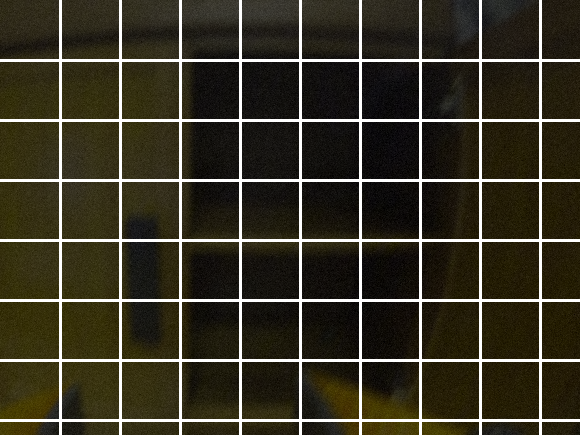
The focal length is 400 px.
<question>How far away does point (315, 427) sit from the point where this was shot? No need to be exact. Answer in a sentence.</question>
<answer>That's 5 inches.</answer>
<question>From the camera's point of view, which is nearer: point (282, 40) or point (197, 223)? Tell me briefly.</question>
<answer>Point (282, 40).</answer>
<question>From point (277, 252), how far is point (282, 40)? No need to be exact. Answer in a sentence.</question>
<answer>I'd say 20 inches.</answer>
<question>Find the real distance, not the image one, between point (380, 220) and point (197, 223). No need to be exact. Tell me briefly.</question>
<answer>Approximately 10 inches.</answer>
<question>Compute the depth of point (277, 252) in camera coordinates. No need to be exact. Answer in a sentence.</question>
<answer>The depth is 32 inches.</answer>
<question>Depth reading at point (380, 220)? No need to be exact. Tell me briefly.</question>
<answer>Somewhere near 21 inches.</answer>
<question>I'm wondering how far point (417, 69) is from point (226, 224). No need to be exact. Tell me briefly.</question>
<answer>About 13 inches, straight-line.</answer>
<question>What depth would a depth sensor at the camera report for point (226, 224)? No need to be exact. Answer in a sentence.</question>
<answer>It's about 19 inches away.</answer>
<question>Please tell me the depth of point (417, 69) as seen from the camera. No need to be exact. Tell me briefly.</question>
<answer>Somewhere near 18 inches.</answer>
